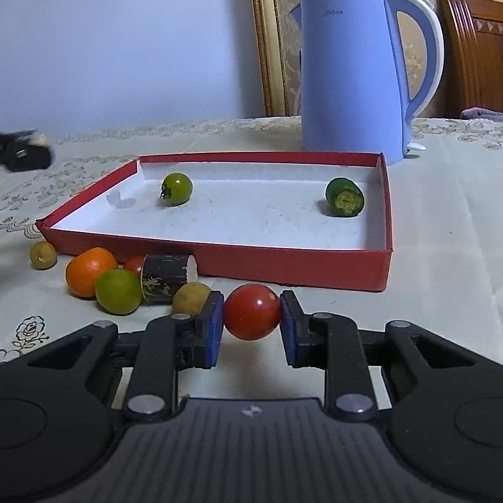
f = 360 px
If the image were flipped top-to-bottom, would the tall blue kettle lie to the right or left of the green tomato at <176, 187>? right
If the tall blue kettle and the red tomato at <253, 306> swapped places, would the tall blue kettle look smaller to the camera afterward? no
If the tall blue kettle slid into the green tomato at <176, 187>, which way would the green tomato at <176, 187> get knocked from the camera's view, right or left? left
